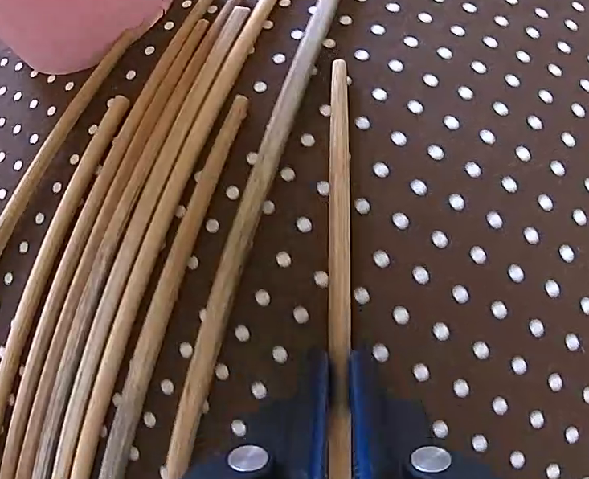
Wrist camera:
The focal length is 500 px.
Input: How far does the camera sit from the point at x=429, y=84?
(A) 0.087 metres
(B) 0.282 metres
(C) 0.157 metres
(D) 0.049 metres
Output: C
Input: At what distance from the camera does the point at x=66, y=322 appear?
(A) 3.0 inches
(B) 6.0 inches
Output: B
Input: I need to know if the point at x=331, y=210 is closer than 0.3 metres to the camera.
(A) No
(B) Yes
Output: B
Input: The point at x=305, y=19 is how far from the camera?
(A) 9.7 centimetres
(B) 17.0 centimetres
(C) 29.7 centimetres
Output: B
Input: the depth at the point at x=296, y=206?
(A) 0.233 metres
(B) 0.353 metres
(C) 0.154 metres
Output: C
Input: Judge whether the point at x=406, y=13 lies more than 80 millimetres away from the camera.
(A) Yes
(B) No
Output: A
